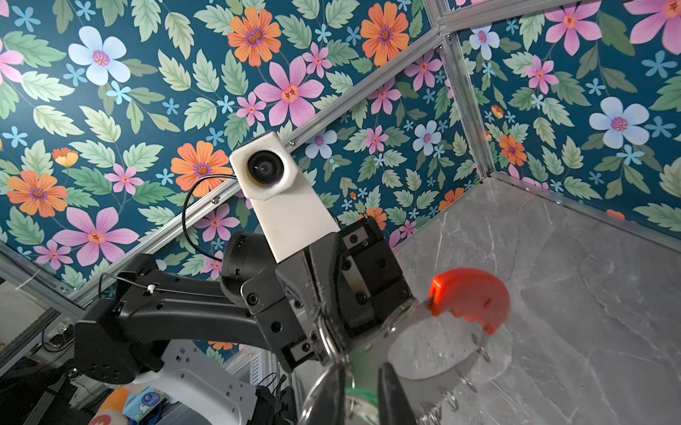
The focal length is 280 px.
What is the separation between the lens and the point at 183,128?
0.62m

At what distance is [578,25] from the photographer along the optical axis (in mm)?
411

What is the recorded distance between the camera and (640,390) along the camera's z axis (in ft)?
1.11

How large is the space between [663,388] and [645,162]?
31.8 cm

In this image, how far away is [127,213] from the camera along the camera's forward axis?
0.65 metres

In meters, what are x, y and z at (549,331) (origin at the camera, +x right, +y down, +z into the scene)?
(0.348, 0.186, 0.443)

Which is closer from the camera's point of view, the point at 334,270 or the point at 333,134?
the point at 334,270

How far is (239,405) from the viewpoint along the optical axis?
0.46 metres

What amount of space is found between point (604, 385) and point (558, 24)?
51.6 centimetres

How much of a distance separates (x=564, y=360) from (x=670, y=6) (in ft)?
1.50

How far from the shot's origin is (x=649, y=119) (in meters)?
0.39

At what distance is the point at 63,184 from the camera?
23.85 inches

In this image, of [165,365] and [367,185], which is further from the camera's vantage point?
[367,185]

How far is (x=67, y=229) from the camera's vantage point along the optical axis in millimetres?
634

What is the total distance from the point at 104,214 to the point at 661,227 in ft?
3.56

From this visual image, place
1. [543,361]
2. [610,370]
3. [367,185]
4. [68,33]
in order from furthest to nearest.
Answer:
[367,185], [68,33], [543,361], [610,370]

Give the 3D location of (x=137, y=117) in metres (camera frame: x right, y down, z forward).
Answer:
(-0.404, -0.178, 0.597)

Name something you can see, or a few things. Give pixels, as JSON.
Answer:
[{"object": "keyring", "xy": [470, 297]}, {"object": "green key", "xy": [360, 393]}]
